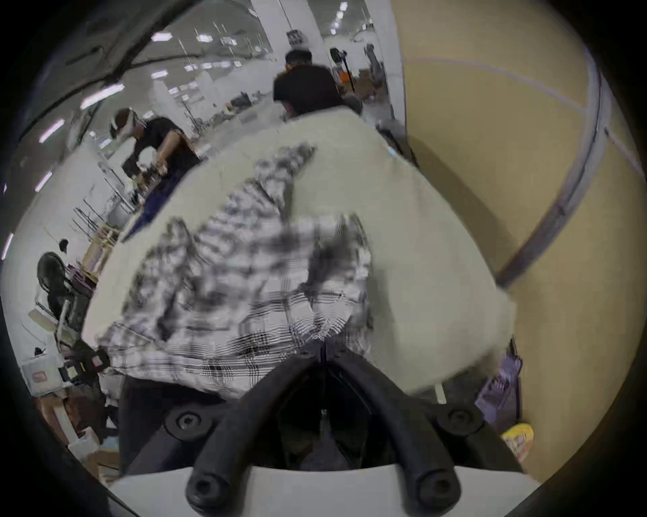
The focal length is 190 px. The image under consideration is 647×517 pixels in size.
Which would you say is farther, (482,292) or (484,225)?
(484,225)

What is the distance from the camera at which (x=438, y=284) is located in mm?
209

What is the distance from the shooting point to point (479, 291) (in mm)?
186

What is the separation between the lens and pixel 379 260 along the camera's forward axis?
0.254m

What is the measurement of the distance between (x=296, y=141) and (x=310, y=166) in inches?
10.27

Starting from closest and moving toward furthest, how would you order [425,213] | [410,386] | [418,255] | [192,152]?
[410,386], [418,255], [425,213], [192,152]

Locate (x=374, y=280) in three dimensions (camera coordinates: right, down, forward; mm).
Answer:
(65, 28, 238)

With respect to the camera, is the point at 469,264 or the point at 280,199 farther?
the point at 280,199

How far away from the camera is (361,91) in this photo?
2950 mm

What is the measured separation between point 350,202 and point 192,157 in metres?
1.526

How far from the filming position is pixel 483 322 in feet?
0.542

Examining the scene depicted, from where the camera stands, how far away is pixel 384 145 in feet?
1.560

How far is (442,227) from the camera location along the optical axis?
25.6cm

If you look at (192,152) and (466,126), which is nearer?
(466,126)

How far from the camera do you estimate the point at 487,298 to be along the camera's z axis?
17.8 centimetres

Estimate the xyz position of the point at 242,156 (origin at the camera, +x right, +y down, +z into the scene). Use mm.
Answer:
(-358, -451, 718)

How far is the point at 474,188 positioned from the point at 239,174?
2.889 feet

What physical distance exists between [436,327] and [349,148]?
50.9 cm

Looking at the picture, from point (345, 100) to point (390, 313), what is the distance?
1.575m

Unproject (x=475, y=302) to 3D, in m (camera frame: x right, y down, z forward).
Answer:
(0.183, 0.053, 0.181)

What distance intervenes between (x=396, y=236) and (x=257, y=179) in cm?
36.8

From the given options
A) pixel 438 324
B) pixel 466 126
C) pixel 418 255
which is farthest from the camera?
pixel 466 126

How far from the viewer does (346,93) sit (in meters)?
1.158
